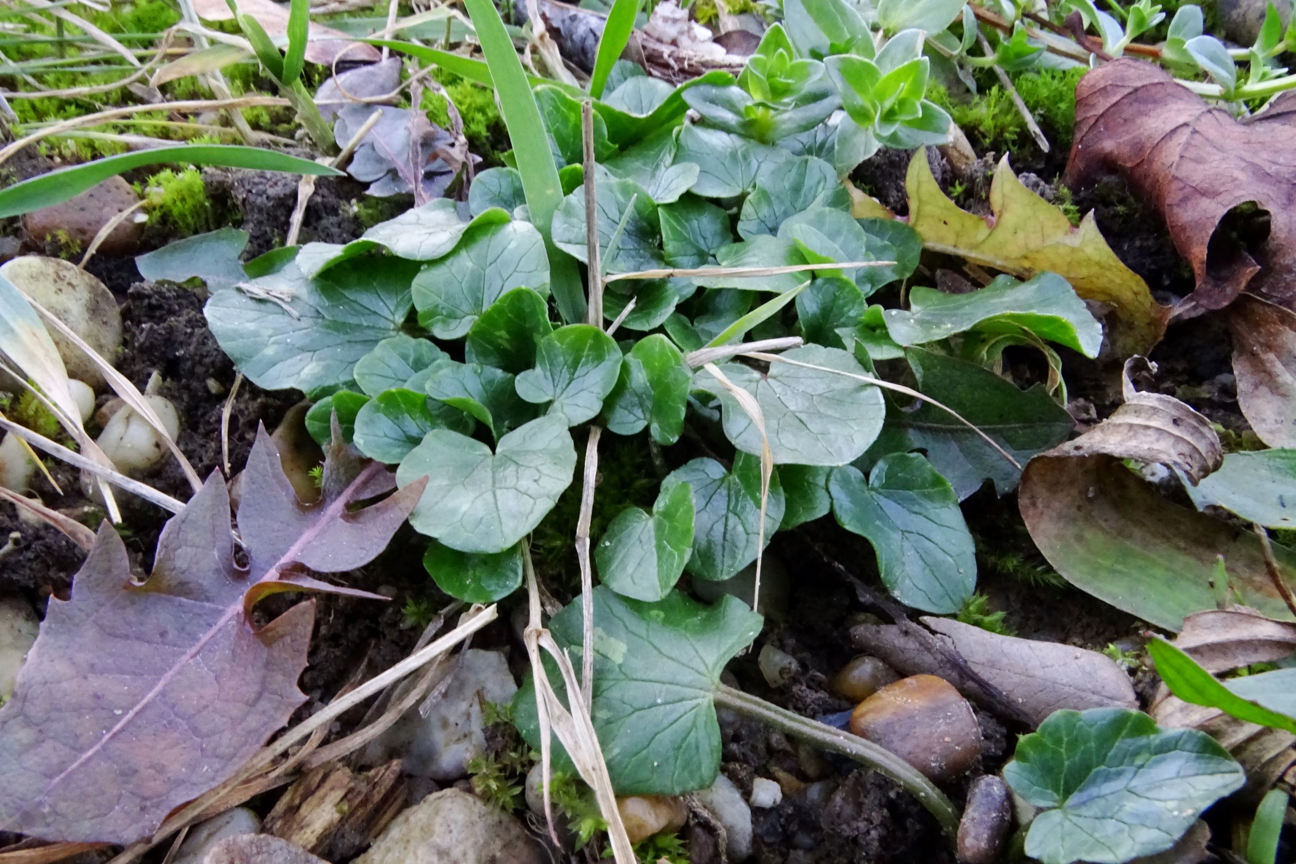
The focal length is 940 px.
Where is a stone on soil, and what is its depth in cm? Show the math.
Pixel: (449, 720)
Endpoints: (403, 767), (507, 662)
Size in the image = √((507 − 403)² + (767 − 662)²) = 148 px
Physical size ≈ 2.5 cm
Distance from the camera = focal length × physical size ÷ size in the image = 940 × 2.5 ÷ 148 = 15.9 cm
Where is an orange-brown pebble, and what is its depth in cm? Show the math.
Pixel: (922, 726)
Endpoints: (863, 701), (980, 752)
Size in the image = √((980 − 863)² + (752 − 701)²) = 128 px
Physical size ≈ 2.0 cm
Distance from the camera = focal length × physical size ÷ size in the image = 940 × 2.0 ÷ 128 = 14.7 cm
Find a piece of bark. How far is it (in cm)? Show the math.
Pixel: (337, 808)
Endpoints: (262, 830), (405, 788)
Size in the image = √((405 − 262)² + (830 − 788)²) = 149 px
Physical size ≈ 2.4 cm
Distance from the camera = focal length × physical size ÷ size in the image = 940 × 2.4 ÷ 149 = 15.1 cm
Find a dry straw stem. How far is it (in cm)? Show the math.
Pixel: (299, 733)
Endpoints: (109, 862), (494, 609)
Size in the image = √((494 − 109)² + (862 − 609)²) = 461 px
Physical size ≈ 7.3 cm
Distance from the camera = focal length × physical size ÷ size in the image = 940 × 7.3 ÷ 461 = 14.9 cm
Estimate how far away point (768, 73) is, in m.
0.188
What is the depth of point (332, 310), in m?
0.183
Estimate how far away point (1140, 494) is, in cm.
17.4
